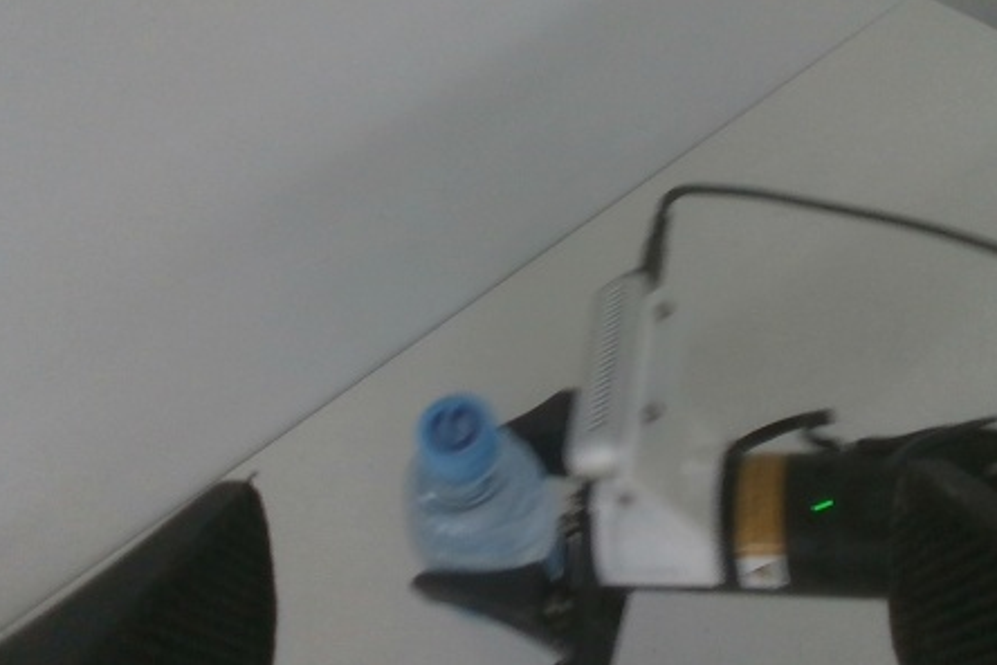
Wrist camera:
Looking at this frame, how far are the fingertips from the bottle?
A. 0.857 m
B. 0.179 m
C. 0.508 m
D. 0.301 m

D

